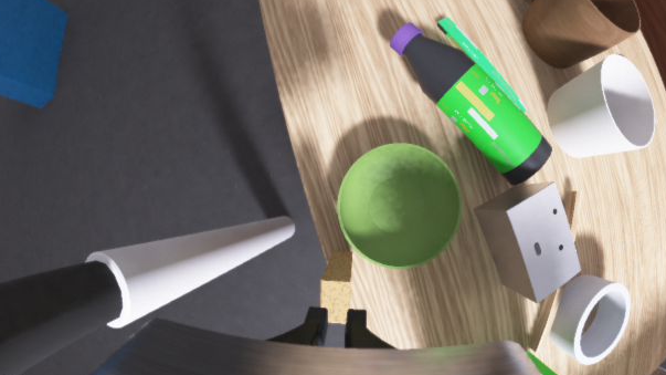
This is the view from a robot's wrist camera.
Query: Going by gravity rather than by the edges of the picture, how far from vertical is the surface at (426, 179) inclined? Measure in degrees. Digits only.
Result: 56
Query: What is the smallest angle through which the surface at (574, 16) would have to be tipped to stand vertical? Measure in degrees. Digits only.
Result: 2
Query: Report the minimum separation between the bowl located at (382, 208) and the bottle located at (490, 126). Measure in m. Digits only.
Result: 0.03
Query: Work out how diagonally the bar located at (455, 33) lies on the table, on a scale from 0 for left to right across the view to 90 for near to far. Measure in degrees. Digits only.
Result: 52
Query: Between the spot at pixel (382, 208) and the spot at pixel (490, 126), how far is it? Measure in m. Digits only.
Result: 0.11
